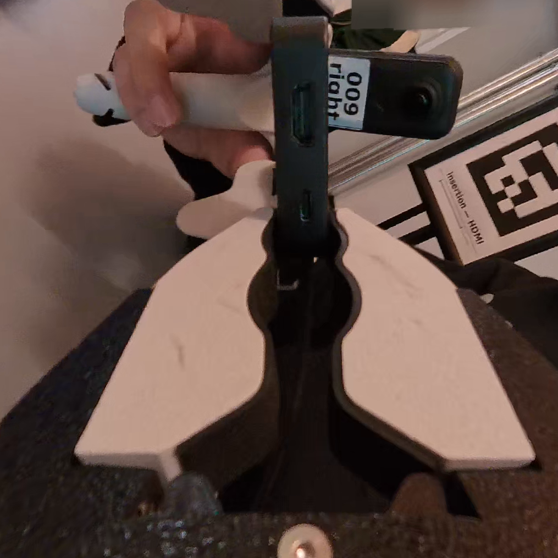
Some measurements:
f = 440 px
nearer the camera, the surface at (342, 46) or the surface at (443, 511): surface at (443, 511)
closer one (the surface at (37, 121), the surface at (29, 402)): surface at (29, 402)
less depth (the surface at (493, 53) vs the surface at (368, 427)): surface at (368, 427)
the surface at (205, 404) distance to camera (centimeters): 7.2
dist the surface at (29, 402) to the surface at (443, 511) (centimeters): 6.3
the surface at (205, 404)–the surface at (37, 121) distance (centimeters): 26.9
